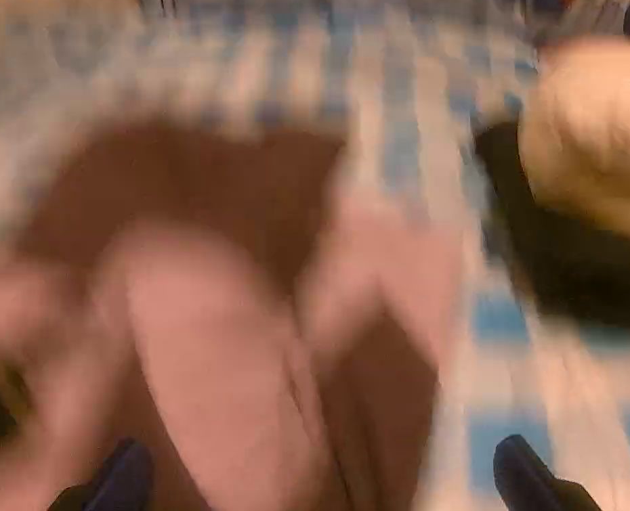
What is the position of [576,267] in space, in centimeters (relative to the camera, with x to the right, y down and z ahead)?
(20.0, 0.2, 27.4)

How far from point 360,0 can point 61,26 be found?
28.20 inches

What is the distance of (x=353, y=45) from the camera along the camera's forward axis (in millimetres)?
729

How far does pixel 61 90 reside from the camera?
71.9 cm

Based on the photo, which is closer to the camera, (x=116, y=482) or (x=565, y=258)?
(x=116, y=482)

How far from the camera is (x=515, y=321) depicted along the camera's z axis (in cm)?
27.2

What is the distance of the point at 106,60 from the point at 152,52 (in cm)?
10.8

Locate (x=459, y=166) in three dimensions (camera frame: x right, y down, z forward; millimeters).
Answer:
(172, -112, 472)

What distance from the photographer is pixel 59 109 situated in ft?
2.341

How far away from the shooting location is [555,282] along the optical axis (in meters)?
0.287

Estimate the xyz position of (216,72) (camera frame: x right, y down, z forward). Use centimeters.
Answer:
(-19.3, -37.0, 75.1)

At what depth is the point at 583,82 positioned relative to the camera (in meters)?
0.241

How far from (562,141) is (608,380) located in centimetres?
17.3

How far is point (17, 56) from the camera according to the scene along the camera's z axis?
69.1 centimetres

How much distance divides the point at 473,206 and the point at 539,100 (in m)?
0.143

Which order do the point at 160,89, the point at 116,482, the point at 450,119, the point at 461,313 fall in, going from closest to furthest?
1. the point at 116,482
2. the point at 461,313
3. the point at 450,119
4. the point at 160,89

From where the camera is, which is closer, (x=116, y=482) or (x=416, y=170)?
(x=116, y=482)

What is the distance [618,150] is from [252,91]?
613 mm

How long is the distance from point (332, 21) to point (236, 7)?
28.6cm

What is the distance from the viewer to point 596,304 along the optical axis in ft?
0.896

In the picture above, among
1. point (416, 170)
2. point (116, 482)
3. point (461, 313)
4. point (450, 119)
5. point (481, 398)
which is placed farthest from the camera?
point (450, 119)

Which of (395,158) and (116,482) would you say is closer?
(116,482)

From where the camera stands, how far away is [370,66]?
68.0 cm
